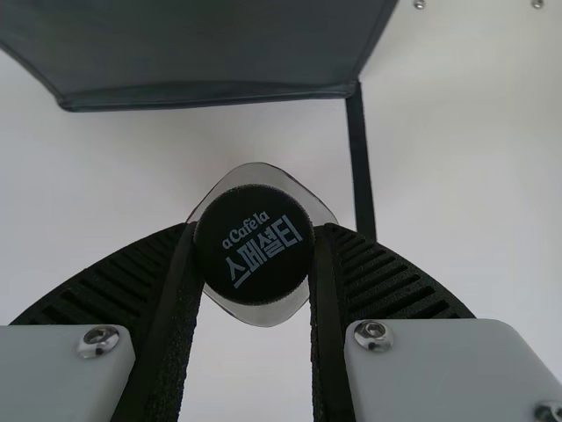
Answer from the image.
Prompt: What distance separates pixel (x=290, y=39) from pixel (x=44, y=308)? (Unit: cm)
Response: Approx. 24.5 cm.

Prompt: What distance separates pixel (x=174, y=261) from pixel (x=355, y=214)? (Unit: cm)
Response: Approx. 26.3 cm.

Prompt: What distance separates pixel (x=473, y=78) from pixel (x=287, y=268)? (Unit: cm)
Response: Approx. 37.7 cm.

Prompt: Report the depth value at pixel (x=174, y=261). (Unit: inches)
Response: Approx. 3.8 in.

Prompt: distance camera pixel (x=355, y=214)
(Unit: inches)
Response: Approx. 13.3 in.

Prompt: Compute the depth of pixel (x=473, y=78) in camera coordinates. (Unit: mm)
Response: Approx. 374 mm.

